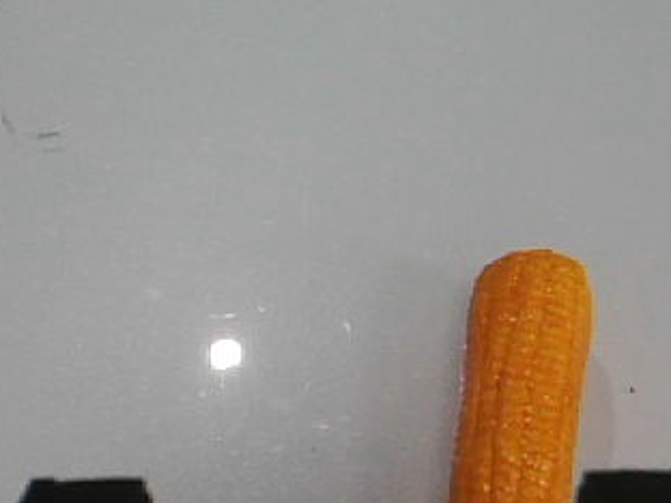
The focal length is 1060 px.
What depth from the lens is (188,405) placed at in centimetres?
40.0

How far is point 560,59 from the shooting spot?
1.630 feet

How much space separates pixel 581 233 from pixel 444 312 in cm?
6.9

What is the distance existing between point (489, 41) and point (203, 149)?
0.146 metres

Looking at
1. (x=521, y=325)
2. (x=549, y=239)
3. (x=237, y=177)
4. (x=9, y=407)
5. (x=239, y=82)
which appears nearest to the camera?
(x=521, y=325)

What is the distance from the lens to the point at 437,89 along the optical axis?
49.0 cm

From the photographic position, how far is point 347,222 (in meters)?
0.448

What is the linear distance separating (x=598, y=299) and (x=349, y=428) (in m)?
0.112

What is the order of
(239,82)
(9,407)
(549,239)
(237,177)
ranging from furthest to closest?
1. (239,82)
2. (237,177)
3. (549,239)
4. (9,407)

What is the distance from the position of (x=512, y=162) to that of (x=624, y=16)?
108 mm

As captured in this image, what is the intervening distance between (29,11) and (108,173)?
0.398ft

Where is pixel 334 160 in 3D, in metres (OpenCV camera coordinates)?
(0.000, -0.040, 0.468)

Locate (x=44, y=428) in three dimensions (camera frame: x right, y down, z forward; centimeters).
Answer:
(-10.9, 6.6, 39.6)

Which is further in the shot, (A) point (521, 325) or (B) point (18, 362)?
(B) point (18, 362)

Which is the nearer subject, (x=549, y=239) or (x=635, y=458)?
(x=635, y=458)

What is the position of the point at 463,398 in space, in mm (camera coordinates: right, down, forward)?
(44, 51, 367)

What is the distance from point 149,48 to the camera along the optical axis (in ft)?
1.698

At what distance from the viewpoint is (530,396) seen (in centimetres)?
35.2

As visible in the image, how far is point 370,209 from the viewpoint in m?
0.451

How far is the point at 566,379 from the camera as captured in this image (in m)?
0.358

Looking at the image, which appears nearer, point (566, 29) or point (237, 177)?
point (237, 177)

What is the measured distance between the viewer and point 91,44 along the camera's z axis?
52.1 cm

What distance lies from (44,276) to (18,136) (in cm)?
8.3
